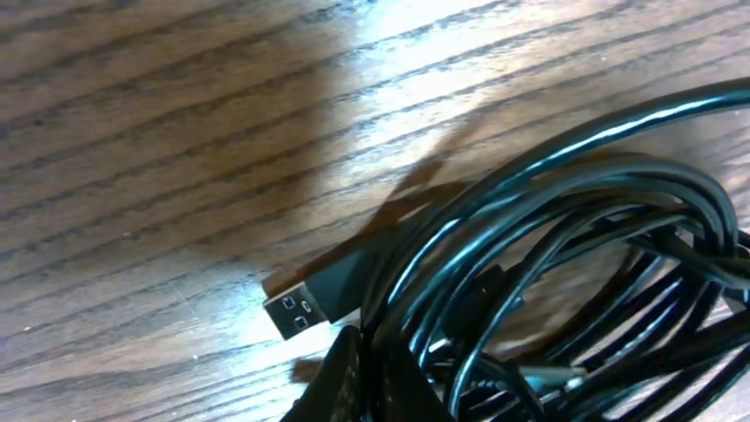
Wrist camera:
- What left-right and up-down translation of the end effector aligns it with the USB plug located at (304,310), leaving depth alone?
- 1.9 centimetres left, then 0.3 centimetres up
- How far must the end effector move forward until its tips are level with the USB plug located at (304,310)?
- 1.0 centimetres
